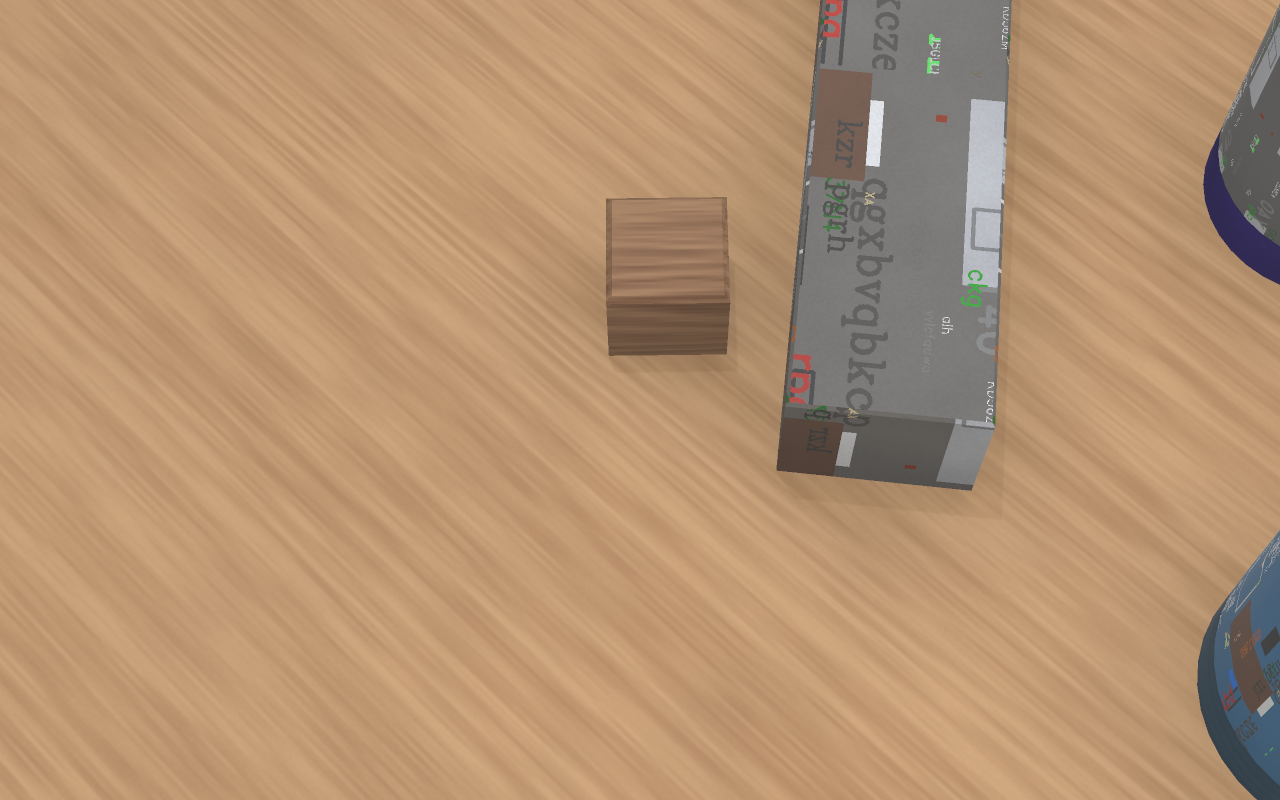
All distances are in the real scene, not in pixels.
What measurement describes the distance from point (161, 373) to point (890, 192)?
0.606 ft

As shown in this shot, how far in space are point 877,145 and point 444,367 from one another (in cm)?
11.9

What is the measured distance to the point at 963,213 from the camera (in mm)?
445

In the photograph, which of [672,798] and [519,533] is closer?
[672,798]

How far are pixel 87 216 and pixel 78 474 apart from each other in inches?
2.89

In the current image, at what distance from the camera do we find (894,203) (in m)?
0.446

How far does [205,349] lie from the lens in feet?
1.550

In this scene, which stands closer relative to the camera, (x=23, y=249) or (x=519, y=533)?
(x=519, y=533)

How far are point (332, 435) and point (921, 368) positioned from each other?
0.144 metres

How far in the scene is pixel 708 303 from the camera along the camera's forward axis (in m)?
0.445

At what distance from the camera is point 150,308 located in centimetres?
47.8

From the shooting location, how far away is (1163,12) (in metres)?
0.516

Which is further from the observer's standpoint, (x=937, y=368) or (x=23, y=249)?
(x=23, y=249)

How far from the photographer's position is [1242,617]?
40.0cm

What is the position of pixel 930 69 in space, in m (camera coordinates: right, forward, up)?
(0.071, 0.463, 0.081)

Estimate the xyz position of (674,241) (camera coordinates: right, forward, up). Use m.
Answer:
(0.008, 0.451, 0.038)

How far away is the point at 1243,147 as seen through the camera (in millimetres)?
458
